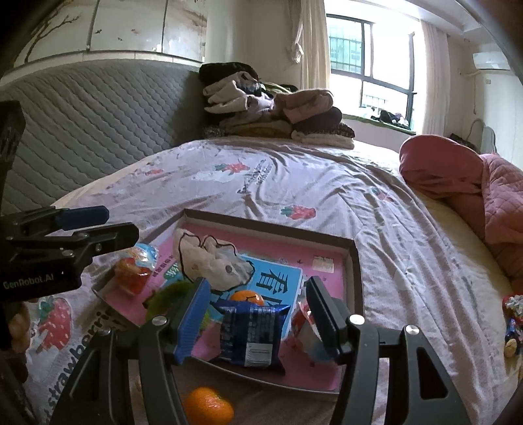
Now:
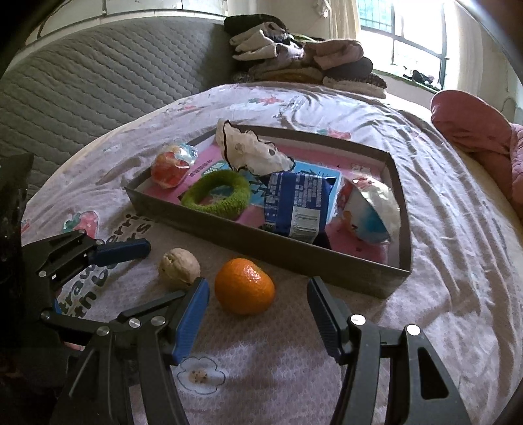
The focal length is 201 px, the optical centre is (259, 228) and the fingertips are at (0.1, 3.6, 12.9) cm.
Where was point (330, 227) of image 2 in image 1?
[285, 344]
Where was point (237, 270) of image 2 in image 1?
[200, 404]
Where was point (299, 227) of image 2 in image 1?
[252, 360]
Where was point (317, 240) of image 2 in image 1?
[270, 367]
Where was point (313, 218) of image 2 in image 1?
[266, 351]
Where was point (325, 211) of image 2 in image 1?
[278, 342]
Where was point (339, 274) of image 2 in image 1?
[291, 395]
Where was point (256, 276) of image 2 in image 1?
[216, 407]
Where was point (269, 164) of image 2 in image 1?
[226, 283]
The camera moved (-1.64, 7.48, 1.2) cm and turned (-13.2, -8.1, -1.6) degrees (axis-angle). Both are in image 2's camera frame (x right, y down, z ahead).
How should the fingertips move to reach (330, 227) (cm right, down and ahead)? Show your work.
Match in image 1: (285, 344)
Lens distortion: too large to triangulate
Depth by eye ≈ 17.9 cm
Right of the camera ≈ 6.6 cm
Down from the camera ≈ -0.1 cm
From the fingertips = (right, down, depth) − fingertips = (6.6, -0.1, 17.9) − (0.1, 3.6, 12.9) = (6.5, -3.7, 5.0) cm
Is that point where the fingertips would close? no
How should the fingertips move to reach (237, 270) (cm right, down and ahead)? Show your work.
Match in image 1: (200, 404)
Lens distortion: too large to triangulate
Depth by eye ≈ 12.3 cm
Right of the camera = (x − centre x) × depth ÷ focal length = (237 − 259) × 12.3 ÷ 201 = -1.3 cm
Down from the camera = (y − centre y) × depth ÷ focal length = (270 − 228) × 12.3 ÷ 201 = 2.6 cm
From the fingertips = (right, down, depth) − fingertips = (-1.3, 2.6, 12.3) − (0.1, 3.6, 12.9) = (-1.4, -1.0, -0.6) cm
Is that point where the fingertips would close? maybe
